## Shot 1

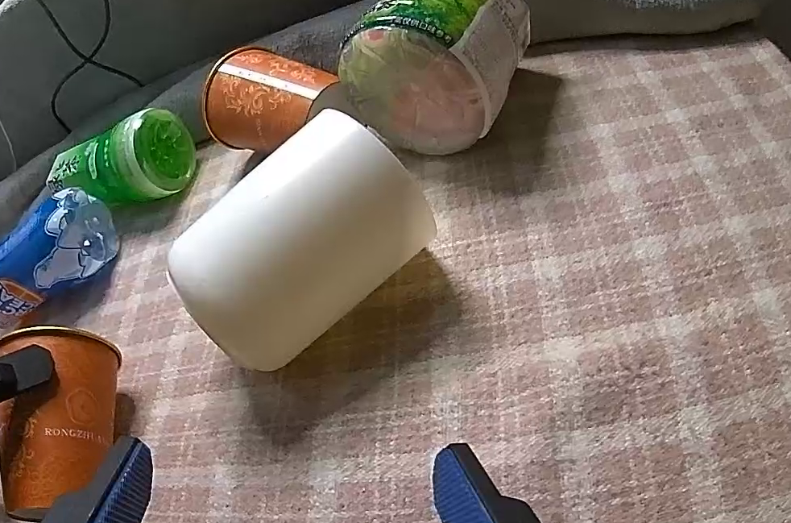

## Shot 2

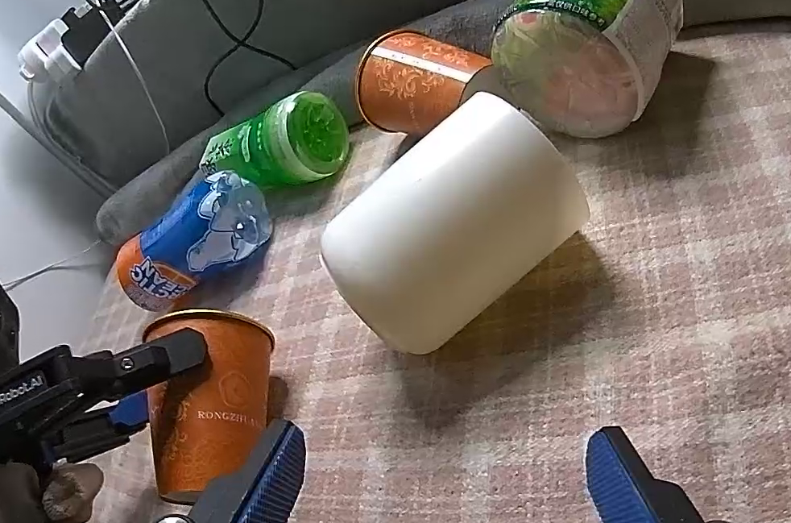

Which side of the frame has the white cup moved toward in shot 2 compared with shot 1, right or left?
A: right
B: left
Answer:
A
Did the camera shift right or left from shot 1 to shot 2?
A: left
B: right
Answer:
A
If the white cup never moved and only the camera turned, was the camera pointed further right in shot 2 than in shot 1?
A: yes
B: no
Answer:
B
